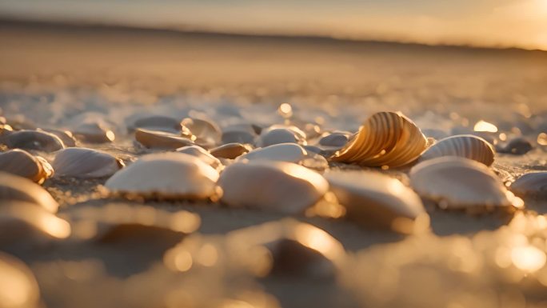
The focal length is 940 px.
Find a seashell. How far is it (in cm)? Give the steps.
Position in the image: (127, 221)
Edges: (63, 213), (199, 221)
Size in the image = sqrt((199 - 63)**2 + (221 - 213)**2) = 136 px
Physical size ~ 4.3 cm
Distance = focal length * physical size / size in the image = 940 * 4.3 / 136 = 29.7 cm
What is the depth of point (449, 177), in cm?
34.8
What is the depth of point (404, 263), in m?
0.284
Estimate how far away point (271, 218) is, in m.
0.318
